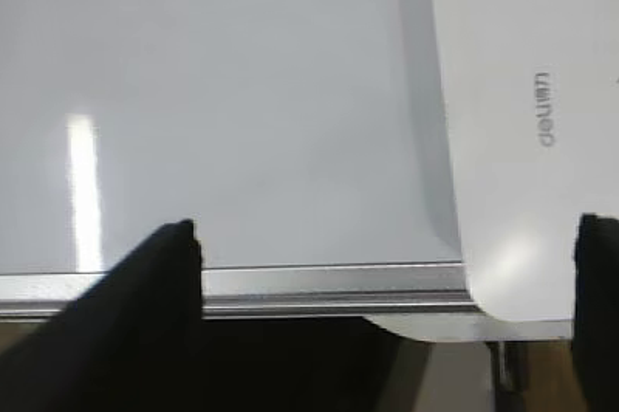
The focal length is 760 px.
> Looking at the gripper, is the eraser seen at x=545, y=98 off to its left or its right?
right
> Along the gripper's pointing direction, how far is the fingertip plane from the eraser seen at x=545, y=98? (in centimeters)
11 centimeters ahead.
